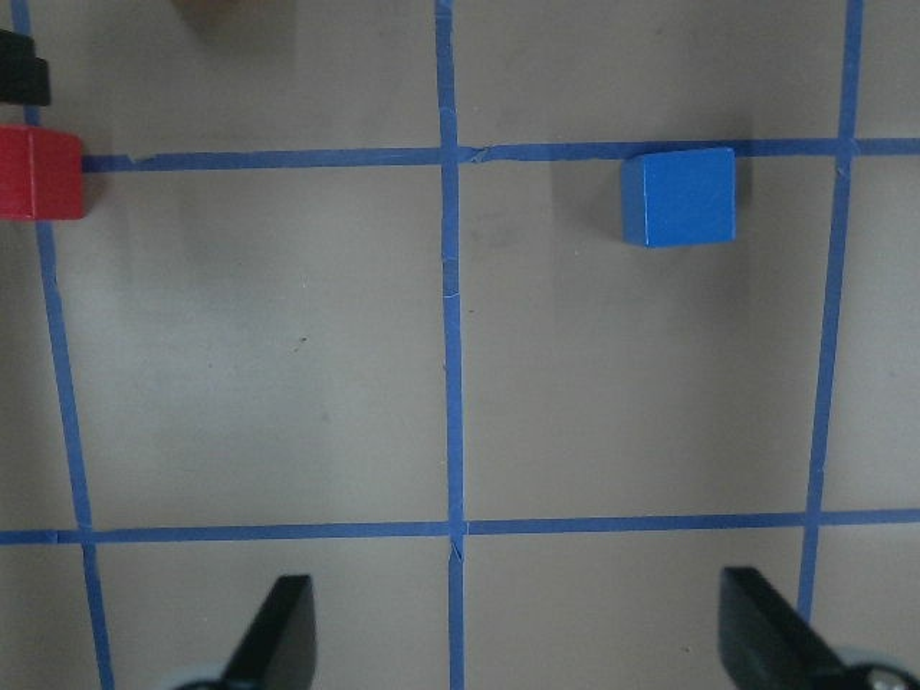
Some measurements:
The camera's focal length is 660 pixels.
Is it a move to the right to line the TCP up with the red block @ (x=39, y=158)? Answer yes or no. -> No.
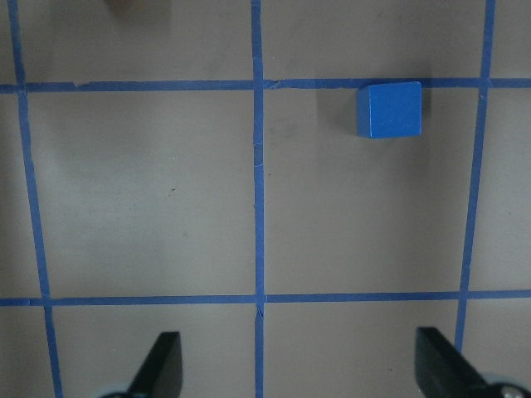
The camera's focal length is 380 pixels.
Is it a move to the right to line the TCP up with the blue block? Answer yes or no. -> Yes.
